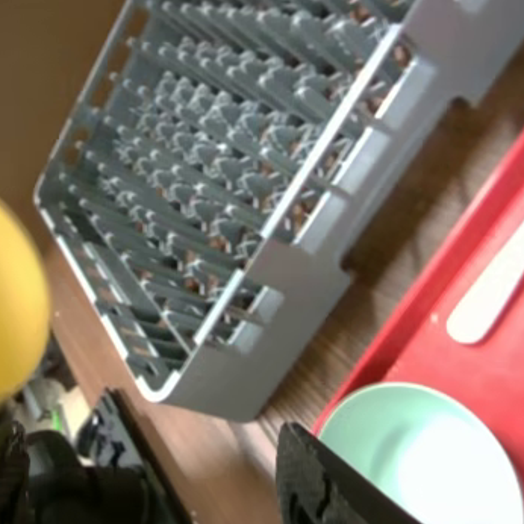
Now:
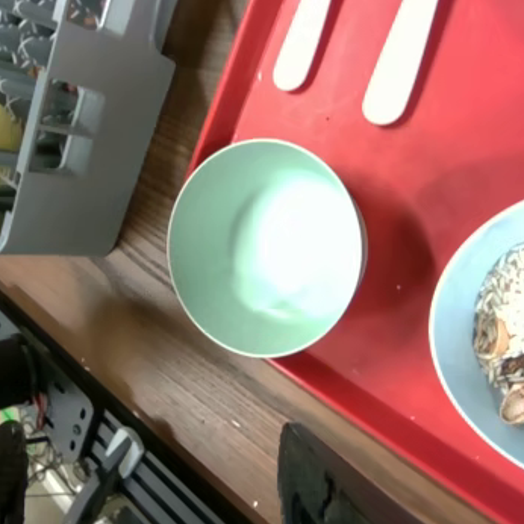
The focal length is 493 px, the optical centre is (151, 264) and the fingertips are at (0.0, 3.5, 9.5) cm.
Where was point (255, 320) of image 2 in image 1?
out of view
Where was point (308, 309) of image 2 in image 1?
out of view
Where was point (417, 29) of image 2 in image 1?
out of view
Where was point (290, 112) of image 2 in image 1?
[459, 362]
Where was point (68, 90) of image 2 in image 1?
[256, 286]
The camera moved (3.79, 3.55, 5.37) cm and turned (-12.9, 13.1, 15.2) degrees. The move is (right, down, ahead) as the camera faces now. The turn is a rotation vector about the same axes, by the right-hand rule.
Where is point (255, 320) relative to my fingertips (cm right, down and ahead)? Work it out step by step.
Same point in image 1: out of view, so can't triangulate
Estimated depth: about 30.6 cm
Right of the camera = (x - centre x) * depth / focal length = (255 - 151) * 30.6 / 493 = 6.5 cm
Down from the camera = (y - centre y) * depth / focal length = (320 - 264) * 30.6 / 493 = 3.5 cm
Offset = (right, down, depth) - fingertips = (6.5, 3.5, 30.6) - (0.0, 3.5, 9.5) = (6.5, 0.0, 21.1) cm
Between the fingers? no
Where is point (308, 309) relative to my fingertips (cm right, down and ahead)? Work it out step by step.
Same point in image 1: out of view, so can't triangulate
Estimated depth: about 29.0 cm
Right of the camera = (x - centre x) * depth / focal length = (308 - 151) * 29.0 / 493 = 9.2 cm
Down from the camera = (y - centre y) * depth / focal length = (309 - 264) * 29.0 / 493 = 2.6 cm
Offset = (right, down, depth) - fingertips = (9.2, 2.6, 29.0) - (0.0, 3.5, 9.5) = (9.2, -0.9, 19.5) cm
Between the fingers? no
